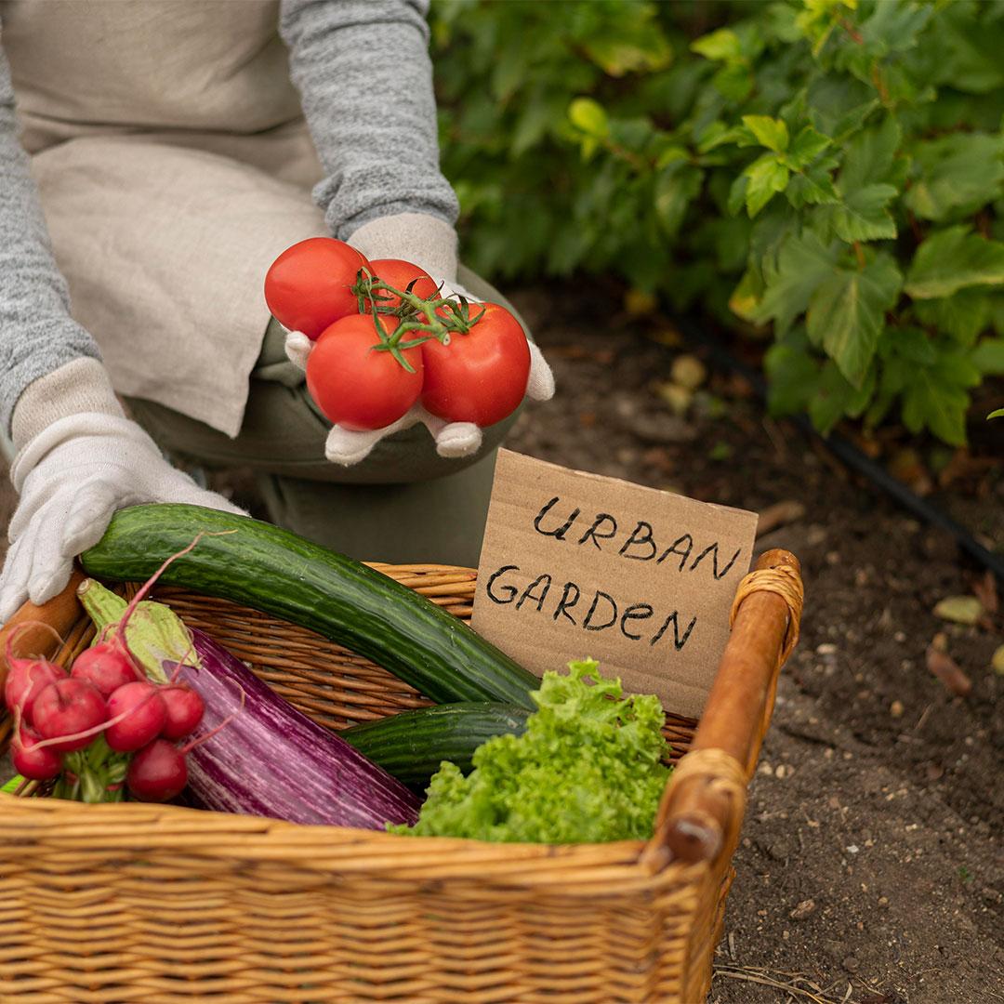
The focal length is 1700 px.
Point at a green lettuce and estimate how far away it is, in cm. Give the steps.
Pixel: (560, 770)
Endpoints: (397, 832), (662, 726)
Span in pixels = sqrt((662 - 397)**2 + (832 - 726)**2) = 285 px
Physical span ~ 15.6 cm
Distance = focal length * physical span / span in pixels = 1700 * 15.6 / 285 = 93.1 cm
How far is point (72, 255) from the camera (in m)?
1.313
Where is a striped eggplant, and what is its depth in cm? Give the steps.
Pixel: (280, 755)
Endpoints: (179, 677), (413, 821)
Span in pixels = sqrt((413 - 179)**2 + (821 - 677)**2) = 275 px
Physical span ~ 15.8 cm
Distance = focal length * physical span / span in pixels = 1700 * 15.8 / 275 = 97.7 cm
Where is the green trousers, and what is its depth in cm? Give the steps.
Pixel: (337, 495)
Endpoints: (126, 402), (485, 513)
Span in pixels = sqrt((485 - 126)**2 + (513 - 402)**2) = 376 px
Physical span ~ 29.7 cm
Distance = focal length * physical span / span in pixels = 1700 * 29.7 / 376 = 134.3 cm
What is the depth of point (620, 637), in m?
1.044
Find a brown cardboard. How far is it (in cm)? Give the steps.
Pixel: (609, 576)
Endpoints: (486, 530), (727, 623)
Span in pixels = sqrt((727 - 486)**2 + (623 - 530)**2) = 258 px
Physical span ~ 15.7 cm
Distance = focal length * physical span / span in pixels = 1700 * 15.7 / 258 = 103.4 cm
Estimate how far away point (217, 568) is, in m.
1.056
